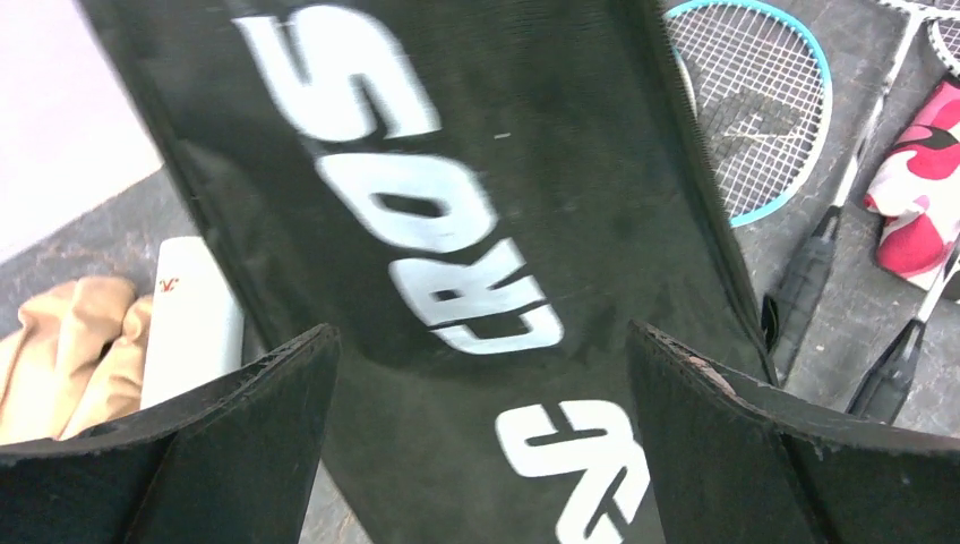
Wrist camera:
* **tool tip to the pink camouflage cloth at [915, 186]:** 41.1 cm
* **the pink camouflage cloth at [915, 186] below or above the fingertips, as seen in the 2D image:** above
